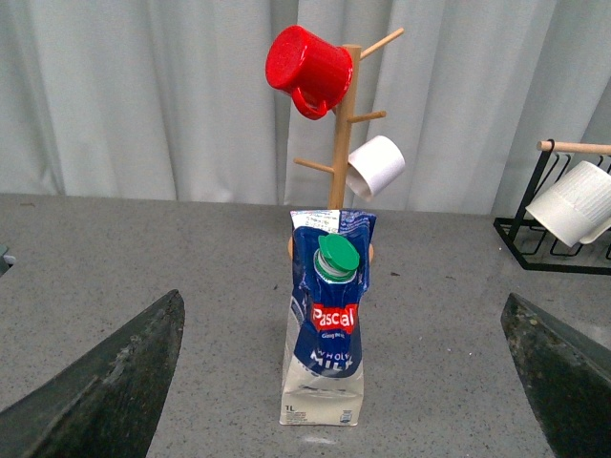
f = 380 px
<question>How far from the camera would you say the milk near (326,320) is (centimeters)? No need to be exact.</question>
<answer>I'd say 26 centimeters.</answer>
<question>vertical offset, wrist-cam image, gripper line to the milk near (326,320)
(Unit: centimeters) No need to be exact.</question>
<answer>Estimate: 11 centimeters down.</answer>
